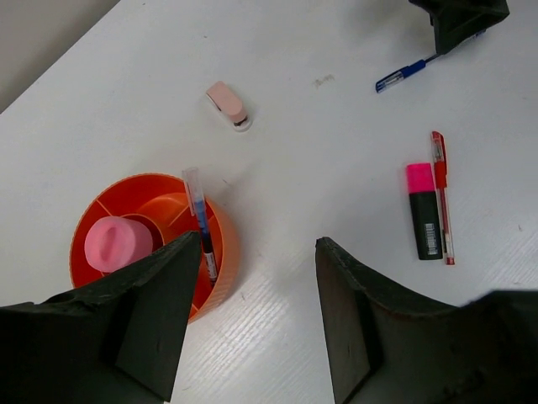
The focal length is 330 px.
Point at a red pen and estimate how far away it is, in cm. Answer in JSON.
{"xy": [441, 198], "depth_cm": 36.1}
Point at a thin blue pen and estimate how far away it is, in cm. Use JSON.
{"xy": [202, 223], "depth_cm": 30.3}
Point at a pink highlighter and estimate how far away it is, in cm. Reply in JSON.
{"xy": [424, 211], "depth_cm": 35.1}
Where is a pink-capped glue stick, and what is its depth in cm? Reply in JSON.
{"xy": [118, 244], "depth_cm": 23.9}
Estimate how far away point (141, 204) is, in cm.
37.4
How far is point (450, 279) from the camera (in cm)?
34.8
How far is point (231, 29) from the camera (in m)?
0.442
